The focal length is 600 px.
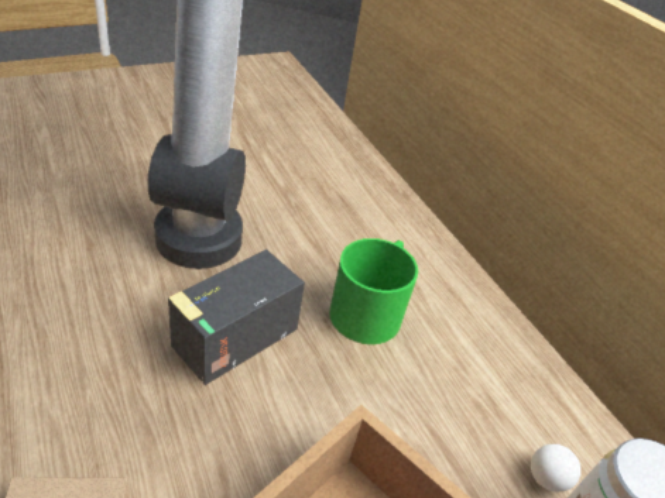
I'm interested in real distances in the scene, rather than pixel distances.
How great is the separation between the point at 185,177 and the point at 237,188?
0.240ft

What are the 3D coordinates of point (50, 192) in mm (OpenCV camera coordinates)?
(-382, -77, 792)

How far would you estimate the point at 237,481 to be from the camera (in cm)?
53.4

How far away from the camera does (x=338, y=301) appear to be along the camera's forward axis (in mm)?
664

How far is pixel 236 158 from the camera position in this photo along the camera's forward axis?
2.195 ft

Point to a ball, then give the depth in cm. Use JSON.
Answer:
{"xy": [555, 467], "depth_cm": 55.3}

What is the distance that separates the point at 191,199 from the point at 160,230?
0.08 metres

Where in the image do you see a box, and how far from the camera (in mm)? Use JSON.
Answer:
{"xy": [235, 315], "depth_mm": 577}

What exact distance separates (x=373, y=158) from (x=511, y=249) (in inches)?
10.27

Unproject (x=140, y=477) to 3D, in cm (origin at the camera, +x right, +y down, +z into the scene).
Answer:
(-17.1, 20.4, 52.2)

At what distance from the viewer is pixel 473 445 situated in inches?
23.65

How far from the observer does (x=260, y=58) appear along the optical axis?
117.3 centimetres

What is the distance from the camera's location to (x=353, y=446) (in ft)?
1.79

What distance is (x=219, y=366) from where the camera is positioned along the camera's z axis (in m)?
0.60

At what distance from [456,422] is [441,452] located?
0.04 m

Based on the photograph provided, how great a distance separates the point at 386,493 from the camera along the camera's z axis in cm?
54.3
